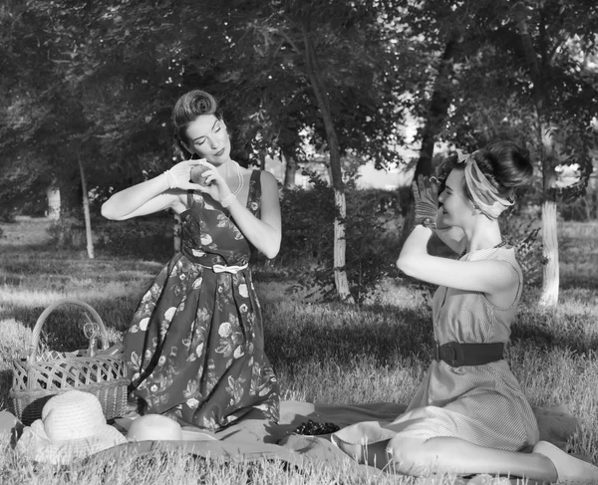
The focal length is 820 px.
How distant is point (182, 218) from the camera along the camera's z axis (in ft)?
15.4

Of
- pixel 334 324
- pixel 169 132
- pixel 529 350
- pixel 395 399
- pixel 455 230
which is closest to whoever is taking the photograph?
pixel 455 230

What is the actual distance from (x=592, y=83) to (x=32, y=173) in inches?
736

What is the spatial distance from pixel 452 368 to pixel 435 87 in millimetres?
10506

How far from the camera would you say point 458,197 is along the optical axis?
3703 mm

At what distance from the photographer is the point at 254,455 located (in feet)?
12.1

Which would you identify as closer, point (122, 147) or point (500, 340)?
point (500, 340)

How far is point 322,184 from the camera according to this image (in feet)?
34.1

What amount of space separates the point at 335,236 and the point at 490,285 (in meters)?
6.17

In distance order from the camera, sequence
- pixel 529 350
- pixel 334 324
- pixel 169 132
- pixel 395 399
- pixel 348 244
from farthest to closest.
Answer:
pixel 169 132
pixel 348 244
pixel 334 324
pixel 529 350
pixel 395 399

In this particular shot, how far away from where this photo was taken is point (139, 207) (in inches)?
175

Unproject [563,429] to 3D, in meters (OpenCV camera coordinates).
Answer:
(1.40, 0.99, 4.36)

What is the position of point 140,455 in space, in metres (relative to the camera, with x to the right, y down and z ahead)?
(-0.70, 0.94, 3.65)

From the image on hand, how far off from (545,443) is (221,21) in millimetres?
6317

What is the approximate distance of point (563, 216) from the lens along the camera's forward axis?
27.9m

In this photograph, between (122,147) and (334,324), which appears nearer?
(334,324)

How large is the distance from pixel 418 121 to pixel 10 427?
12092 millimetres

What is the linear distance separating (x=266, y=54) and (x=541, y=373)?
220 inches

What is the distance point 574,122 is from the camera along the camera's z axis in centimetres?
942

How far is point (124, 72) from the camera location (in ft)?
42.4

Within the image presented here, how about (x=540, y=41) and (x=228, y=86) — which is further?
(x=228, y=86)

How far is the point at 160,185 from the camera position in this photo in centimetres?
427

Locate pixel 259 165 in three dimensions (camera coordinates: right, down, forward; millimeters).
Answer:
(-592, -1154, 12398)
